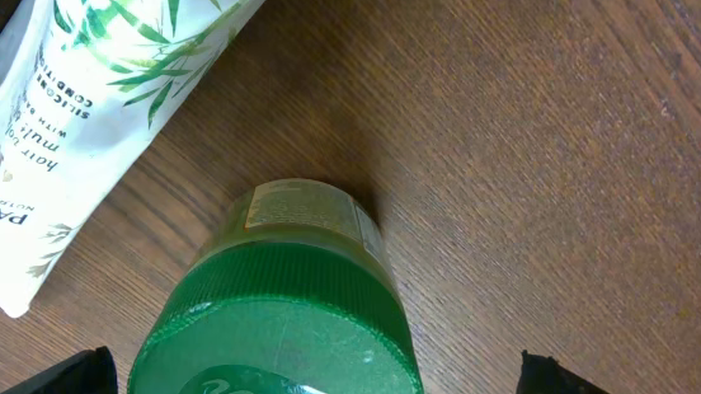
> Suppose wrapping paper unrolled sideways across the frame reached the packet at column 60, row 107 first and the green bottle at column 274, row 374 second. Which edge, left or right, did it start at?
left
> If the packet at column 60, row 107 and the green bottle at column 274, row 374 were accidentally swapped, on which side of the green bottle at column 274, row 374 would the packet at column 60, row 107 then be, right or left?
right
